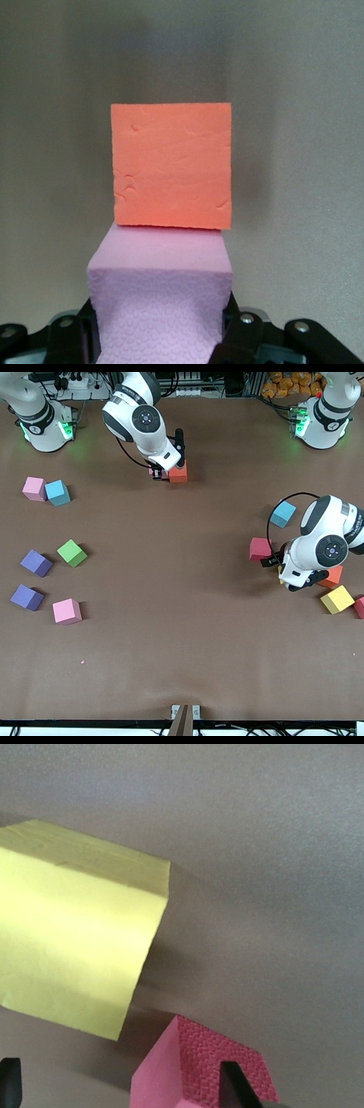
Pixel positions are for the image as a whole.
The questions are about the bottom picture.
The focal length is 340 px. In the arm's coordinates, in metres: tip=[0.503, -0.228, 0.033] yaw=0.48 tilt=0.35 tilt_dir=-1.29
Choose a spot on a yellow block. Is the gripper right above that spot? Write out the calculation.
Yellow block: at (61, 929)
Where the gripper would land: (129, 1026)
Gap right in the picture: about -0.012 m
Gap up in the picture: about 0.085 m
Picture right, in the arm's axes = (cos(yaw), sin(yaw)) = (cos(0.48), sin(0.48)) = (0.887, 0.462)
Picture up, in the arm's axes = (-sin(yaw), cos(yaw)) = (-0.462, 0.887)
Move = gap right * picture right + gap up * picture up = -0.012 * (0.887, 0.462) + 0.085 * (-0.462, 0.887) = (-0.050, 0.070) m
Goal = tip + move = (0.503, -0.228) + (-0.050, 0.070) = (0.453, -0.158) m
Length of the move = sqrt((-0.050)^2 + 0.070^2) = 0.086 m
Lined up (within 0.02 m)? 0.086 >= 0.02, so no
